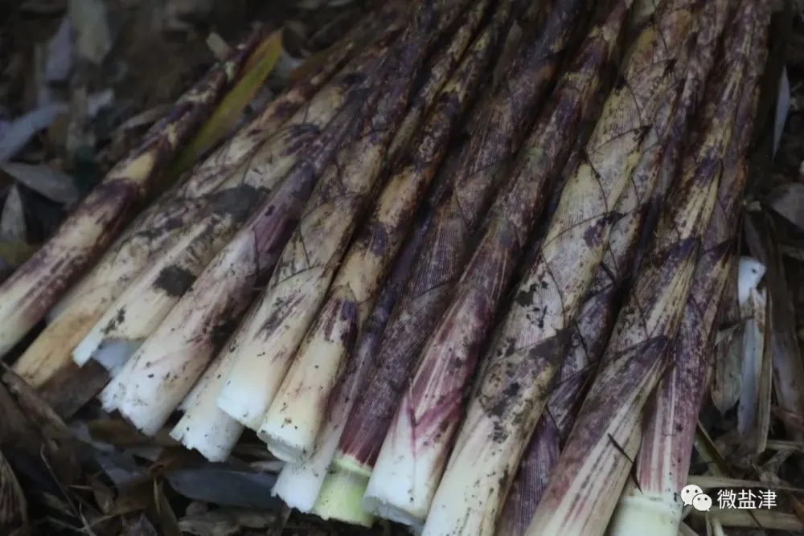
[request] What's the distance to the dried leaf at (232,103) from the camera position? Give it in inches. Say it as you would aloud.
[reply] thirty-three inches
